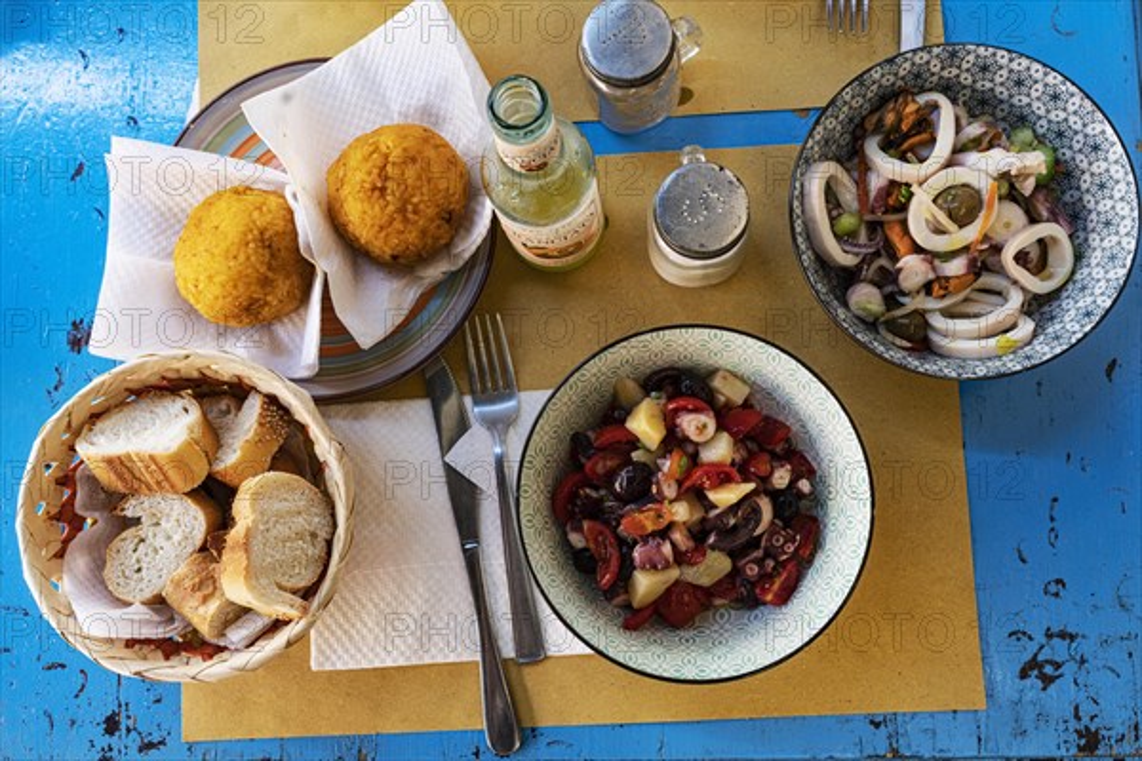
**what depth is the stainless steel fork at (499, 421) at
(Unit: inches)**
The stainless steel fork at (499, 421) sits about 30.5 inches away.

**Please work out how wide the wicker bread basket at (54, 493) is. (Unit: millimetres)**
Around 165 millimetres across.

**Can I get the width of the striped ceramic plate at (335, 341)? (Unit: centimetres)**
Maybe 17.3 centimetres.

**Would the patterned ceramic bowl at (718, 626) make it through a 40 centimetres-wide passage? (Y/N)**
Y

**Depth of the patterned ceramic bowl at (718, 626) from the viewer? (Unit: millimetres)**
727 millimetres.

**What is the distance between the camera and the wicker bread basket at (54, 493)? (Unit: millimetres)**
About 728 millimetres.

